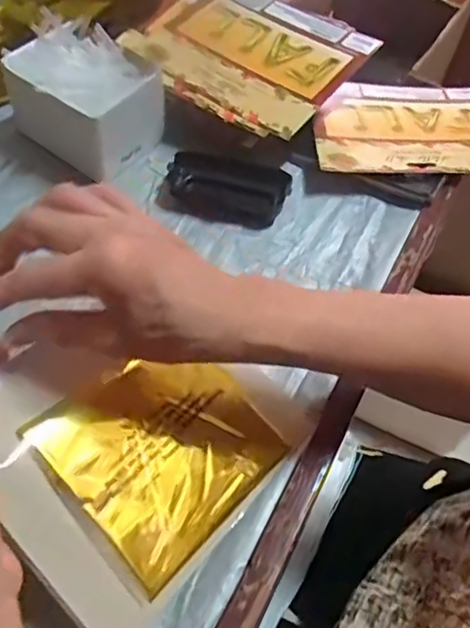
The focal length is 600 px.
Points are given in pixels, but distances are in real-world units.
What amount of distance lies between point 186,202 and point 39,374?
0.229m

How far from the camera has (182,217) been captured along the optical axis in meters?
0.539

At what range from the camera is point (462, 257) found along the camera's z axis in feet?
3.562

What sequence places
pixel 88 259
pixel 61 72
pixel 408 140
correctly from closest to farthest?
pixel 88 259 → pixel 61 72 → pixel 408 140

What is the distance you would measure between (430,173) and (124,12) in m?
0.399

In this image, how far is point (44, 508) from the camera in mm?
337

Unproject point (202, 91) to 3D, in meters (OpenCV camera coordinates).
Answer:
(-0.031, -0.210, 0.558)

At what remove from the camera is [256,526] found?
387 millimetres

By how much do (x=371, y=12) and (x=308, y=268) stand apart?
117.0 cm

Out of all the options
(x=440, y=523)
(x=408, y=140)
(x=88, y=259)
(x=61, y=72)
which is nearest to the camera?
(x=88, y=259)

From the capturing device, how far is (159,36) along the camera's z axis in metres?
0.593

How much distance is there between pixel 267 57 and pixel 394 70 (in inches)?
35.00

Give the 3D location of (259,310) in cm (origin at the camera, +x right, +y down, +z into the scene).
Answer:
(1.3, -0.2, 32.5)

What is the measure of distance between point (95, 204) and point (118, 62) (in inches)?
10.34

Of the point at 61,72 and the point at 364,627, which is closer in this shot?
the point at 364,627

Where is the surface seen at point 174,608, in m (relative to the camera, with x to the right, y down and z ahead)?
(-0.036, 0.175, 0.364)

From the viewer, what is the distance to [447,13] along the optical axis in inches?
51.17

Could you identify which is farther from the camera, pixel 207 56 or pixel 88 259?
pixel 207 56

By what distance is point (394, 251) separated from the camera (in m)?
0.521

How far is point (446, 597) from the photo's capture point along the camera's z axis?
0.318m

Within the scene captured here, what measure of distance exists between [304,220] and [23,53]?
292 mm

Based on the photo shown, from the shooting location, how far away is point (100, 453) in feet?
1.167

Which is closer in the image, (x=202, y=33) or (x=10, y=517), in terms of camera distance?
(x=10, y=517)
